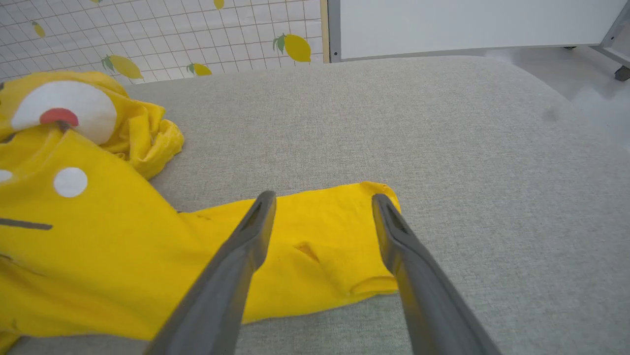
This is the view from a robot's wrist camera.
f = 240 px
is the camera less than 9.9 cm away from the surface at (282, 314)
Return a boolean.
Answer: False
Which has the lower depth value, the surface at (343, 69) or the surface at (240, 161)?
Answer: surface at (240, 161)
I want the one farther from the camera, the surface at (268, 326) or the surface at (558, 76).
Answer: surface at (558, 76)
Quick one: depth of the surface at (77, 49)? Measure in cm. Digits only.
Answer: 73.2
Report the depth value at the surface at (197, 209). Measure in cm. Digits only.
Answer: 19.0
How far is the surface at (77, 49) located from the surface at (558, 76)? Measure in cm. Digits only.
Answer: 173.1
